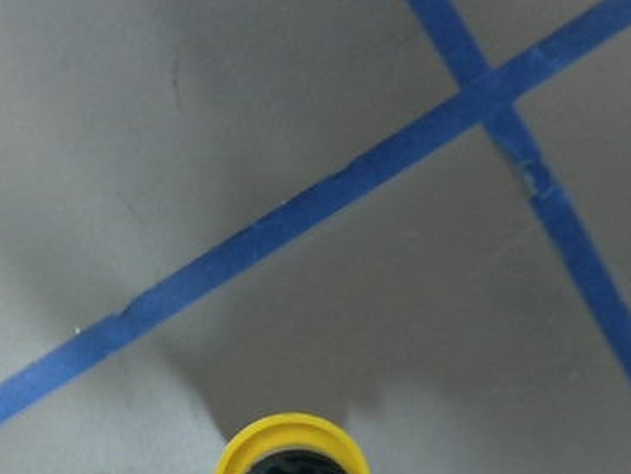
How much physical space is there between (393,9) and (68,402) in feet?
0.477

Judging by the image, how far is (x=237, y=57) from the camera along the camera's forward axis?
0.744ft

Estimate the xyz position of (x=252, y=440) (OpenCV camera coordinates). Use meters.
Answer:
(-0.017, 0.054, 0.209)

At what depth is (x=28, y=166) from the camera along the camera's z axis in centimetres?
22.4

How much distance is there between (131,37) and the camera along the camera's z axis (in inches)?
8.85

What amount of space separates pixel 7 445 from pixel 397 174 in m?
0.139

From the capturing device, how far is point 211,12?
0.741ft

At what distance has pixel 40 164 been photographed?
22.4 centimetres

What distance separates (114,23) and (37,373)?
0.336 ft

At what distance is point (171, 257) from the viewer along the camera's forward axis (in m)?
0.228

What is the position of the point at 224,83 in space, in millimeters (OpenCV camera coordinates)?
(-26, -43, 227)

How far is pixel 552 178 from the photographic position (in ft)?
0.767

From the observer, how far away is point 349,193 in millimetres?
230

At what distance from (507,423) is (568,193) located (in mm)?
68

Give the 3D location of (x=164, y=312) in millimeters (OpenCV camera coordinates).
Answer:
(-44, 22, 228)

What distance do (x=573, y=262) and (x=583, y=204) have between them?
0.017 m

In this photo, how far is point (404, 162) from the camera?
0.231m

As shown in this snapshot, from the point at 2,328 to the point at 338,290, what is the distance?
0.323 feet
